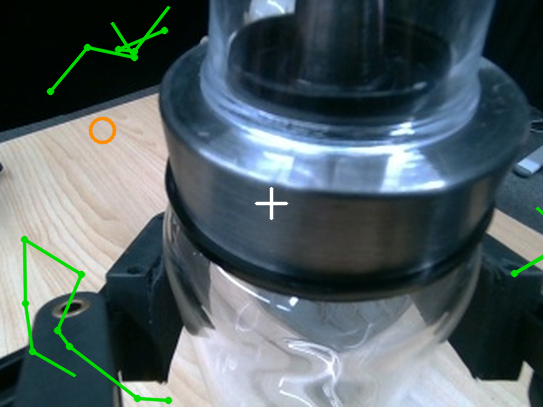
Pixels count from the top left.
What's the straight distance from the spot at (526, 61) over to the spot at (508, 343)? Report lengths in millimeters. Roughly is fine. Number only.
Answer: 2162
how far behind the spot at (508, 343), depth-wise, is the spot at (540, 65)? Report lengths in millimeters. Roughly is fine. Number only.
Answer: 1617
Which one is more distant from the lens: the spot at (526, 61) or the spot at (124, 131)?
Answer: spot at (526, 61)
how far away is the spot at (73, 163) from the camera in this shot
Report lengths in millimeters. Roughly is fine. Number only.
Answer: 448
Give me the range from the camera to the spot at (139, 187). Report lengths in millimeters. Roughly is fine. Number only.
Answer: 423
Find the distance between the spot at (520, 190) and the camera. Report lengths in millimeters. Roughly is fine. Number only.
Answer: 1434
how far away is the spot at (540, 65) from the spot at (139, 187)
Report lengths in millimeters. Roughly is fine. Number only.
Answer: 1974
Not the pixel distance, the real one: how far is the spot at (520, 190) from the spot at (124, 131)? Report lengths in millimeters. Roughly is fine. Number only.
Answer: 1494
